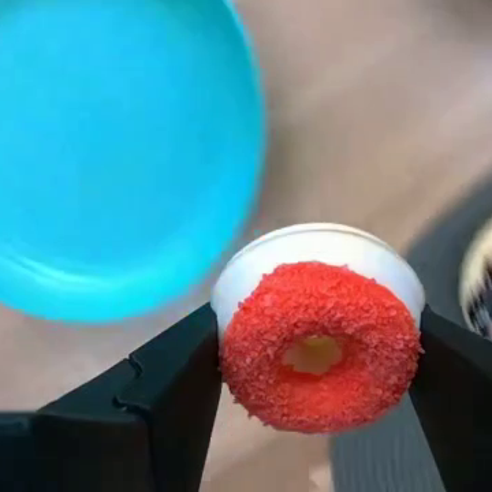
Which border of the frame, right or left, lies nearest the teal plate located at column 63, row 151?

left

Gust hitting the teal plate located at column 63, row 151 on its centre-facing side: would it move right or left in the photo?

left

